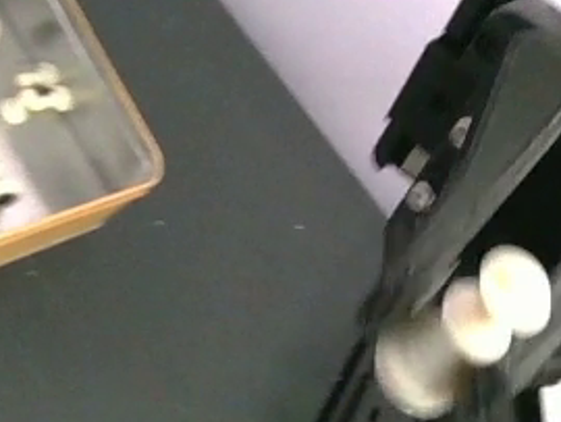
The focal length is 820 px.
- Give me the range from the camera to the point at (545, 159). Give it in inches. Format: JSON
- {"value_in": 7.5}
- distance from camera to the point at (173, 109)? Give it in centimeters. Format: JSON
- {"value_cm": 58.6}
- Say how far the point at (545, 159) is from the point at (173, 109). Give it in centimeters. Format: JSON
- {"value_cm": 42.4}
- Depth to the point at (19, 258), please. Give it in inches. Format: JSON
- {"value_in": 17.4}
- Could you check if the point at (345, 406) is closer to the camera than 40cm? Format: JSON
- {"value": false}
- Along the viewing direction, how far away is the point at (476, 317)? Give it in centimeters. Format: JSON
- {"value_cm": 13.0}
